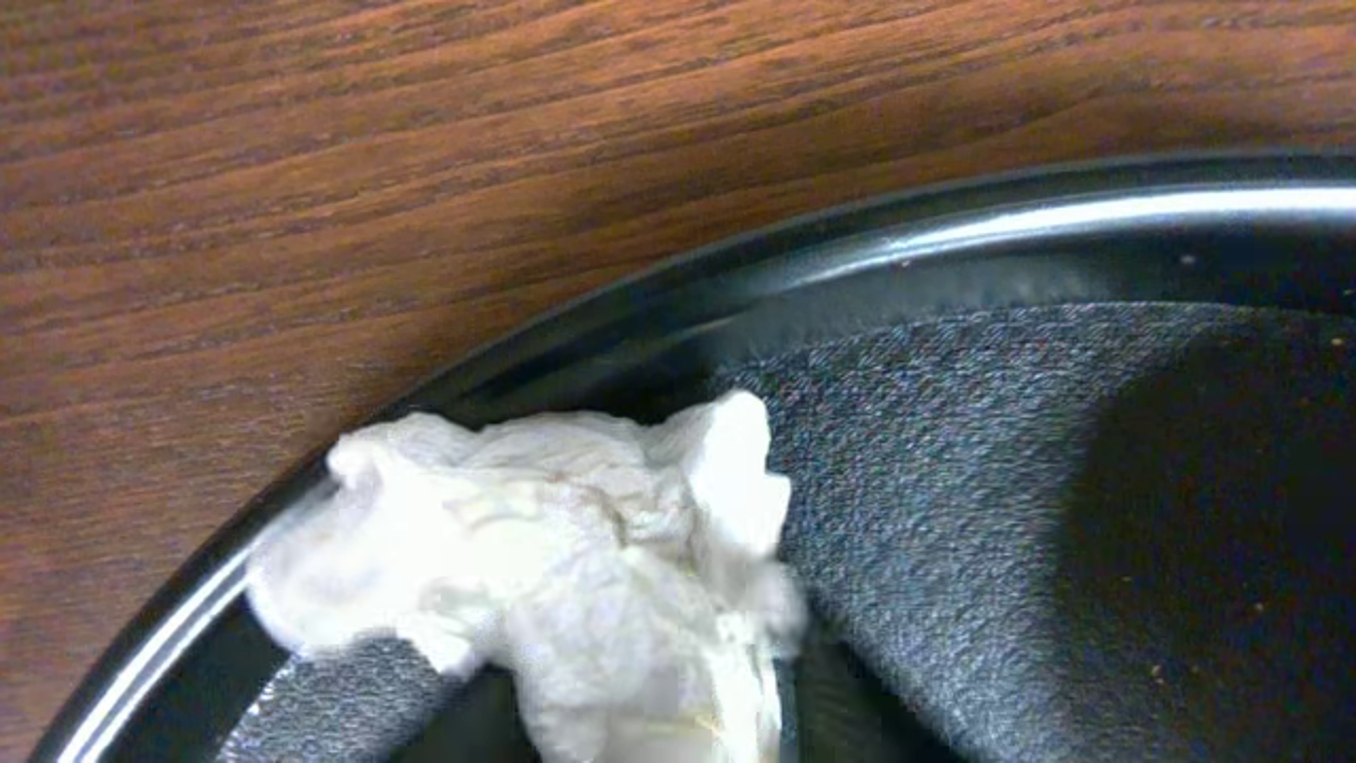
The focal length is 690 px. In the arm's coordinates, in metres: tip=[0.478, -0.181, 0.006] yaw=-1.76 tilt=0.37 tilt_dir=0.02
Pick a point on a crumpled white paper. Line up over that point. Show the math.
Crumpled white paper: pixel (573, 562)
Going straight down, the gripper lands at: (673, 627)
Offset right in the image ≈ -0.010 m
Offset up in the image ≈ 0.014 m
Image right, in the arm's axes = (cos(yaw), sin(yaw)) = (cos(-1.76), sin(-1.76)) = (-0.188, -0.982)
Image up, in the arm's axes = (-sin(yaw), cos(yaw)) = (0.982, -0.188)
Move = offset right × image right + offset up × image up = -0.010 × (-0.188, -0.982) + 0.014 × (0.982, -0.188) = (0.016, 0.007) m
Target = tip + move = (0.478, -0.181) + (0.016, 0.007) = (0.494, -0.174) m
Length of the move = √(0.016² + 0.007²) = 0.017 m
Lined up before moving (within 0.02 m)? 0.017 < 0.02, so yes
